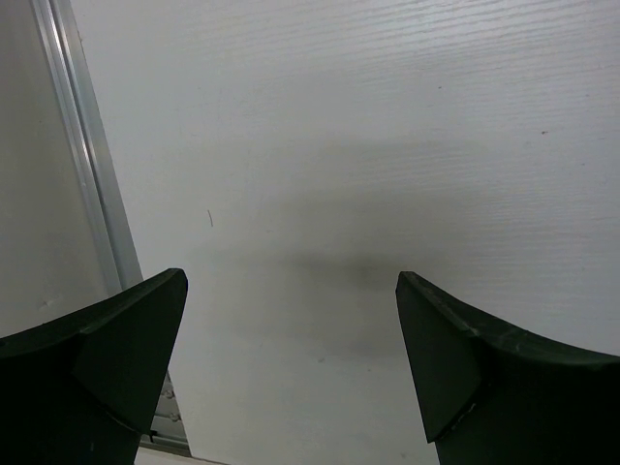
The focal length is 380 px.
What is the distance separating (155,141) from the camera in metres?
0.29

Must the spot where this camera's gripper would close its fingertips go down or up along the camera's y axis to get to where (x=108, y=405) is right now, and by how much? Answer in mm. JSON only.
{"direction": "down", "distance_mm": 26}

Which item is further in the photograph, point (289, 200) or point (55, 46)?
point (55, 46)

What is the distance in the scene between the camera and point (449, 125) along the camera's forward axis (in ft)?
0.73

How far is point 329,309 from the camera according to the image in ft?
0.94

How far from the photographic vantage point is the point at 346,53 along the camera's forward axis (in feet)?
0.75

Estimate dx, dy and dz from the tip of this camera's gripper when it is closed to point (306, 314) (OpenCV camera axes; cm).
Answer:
(0.8, 4.3, 14.4)

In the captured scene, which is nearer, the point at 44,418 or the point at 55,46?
the point at 44,418

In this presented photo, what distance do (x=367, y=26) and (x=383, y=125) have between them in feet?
0.19

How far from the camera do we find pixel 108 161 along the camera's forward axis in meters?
0.34

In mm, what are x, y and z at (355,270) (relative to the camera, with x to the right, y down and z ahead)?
(37, 24, 270)

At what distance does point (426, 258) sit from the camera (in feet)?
0.82

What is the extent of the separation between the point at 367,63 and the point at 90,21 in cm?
20.7

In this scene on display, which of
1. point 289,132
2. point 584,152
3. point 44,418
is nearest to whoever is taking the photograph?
point 44,418

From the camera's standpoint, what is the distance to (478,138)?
22.0 cm

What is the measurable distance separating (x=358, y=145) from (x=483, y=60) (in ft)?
0.27

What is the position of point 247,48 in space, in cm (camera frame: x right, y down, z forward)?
(-3.6, -12.1, 24.5)

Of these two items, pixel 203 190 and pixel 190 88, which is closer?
pixel 190 88

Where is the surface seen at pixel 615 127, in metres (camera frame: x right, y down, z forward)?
(0.165, -0.057, 0.198)

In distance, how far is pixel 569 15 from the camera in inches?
7.49

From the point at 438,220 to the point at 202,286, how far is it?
7.56 inches

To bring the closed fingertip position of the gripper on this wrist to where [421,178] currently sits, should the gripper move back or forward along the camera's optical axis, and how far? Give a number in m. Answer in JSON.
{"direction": "forward", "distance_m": 0.087}

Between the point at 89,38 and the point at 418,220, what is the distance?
0.890ft

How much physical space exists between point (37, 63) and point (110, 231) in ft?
0.51

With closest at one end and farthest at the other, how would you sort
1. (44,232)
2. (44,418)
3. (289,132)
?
(44,418), (289,132), (44,232)

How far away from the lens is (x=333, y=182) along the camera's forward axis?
255 mm

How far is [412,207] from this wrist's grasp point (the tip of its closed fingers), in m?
0.13
